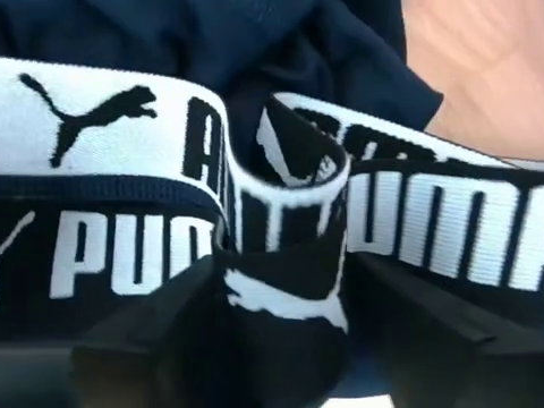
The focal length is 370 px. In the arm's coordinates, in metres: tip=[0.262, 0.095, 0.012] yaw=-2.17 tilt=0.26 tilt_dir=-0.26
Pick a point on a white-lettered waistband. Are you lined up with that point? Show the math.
White-lettered waistband: pixel (286, 215)
Going straight down, the gripper lands at: (283, 268)
Gap right in the picture ≈ 0.000 m
Gap up in the picture ≈ 0.021 m
Picture right, in the arm's axes = (cos(yaw), sin(yaw)) = (cos(-2.17), sin(-2.17)) = (-0.564, -0.826)
Picture up, in the arm's axes = (-sin(yaw), cos(yaw)) = (0.826, -0.564)
Move = gap right · picture right + gap up · picture up = 0.000 · (-0.564, -0.826) + 0.021 · (0.826, -0.564) = (0.017, -0.012) m
Goal = tip + move = (0.262, 0.095) + (0.017, -0.012) = (0.279, 0.083) m
Distance to move = √(0.017² + (-0.012)²) = 0.021 m
Lined up (within 0.02 m)? 0.021 ≥ 0.02, so no
